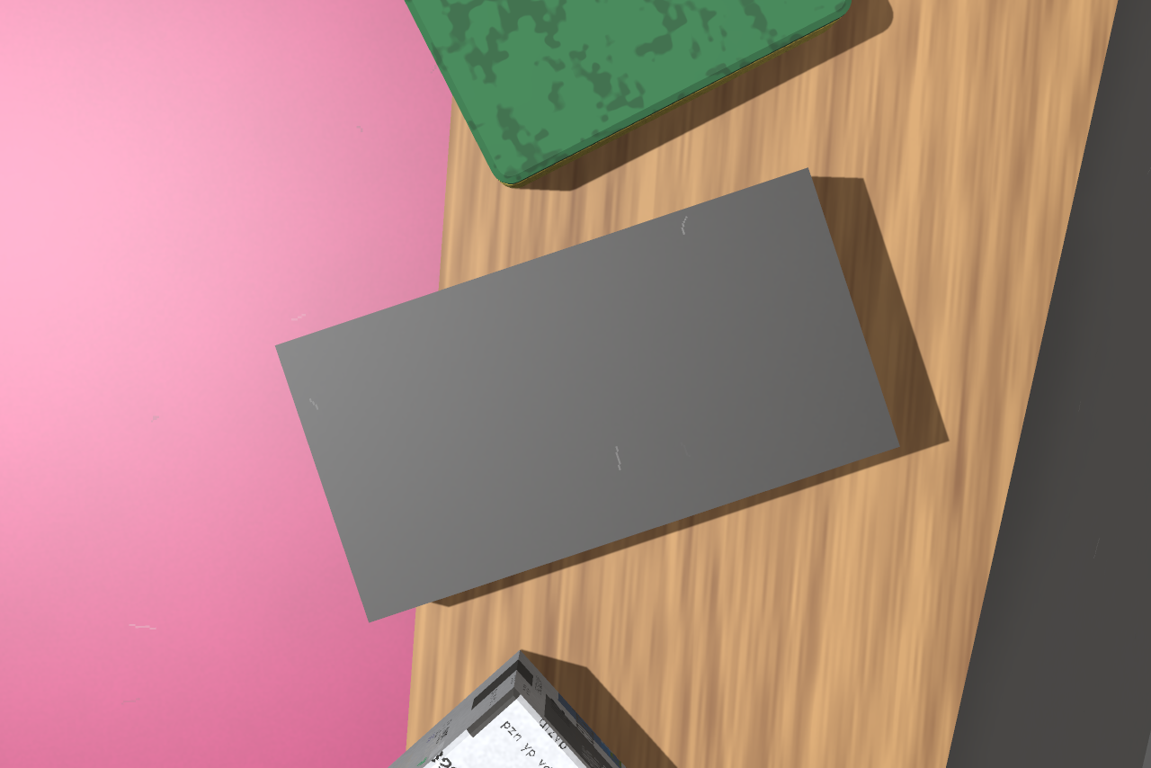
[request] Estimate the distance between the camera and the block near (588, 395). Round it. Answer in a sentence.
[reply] The distance from the camera to the block near (588, 395) is 37 cm.
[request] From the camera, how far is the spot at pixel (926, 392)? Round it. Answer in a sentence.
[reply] The spot at pixel (926, 392) has a depth from the camera of 41 cm.
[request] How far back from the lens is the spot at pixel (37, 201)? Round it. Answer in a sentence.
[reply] The camera is separated from the spot at pixel (37, 201) by 41 cm.
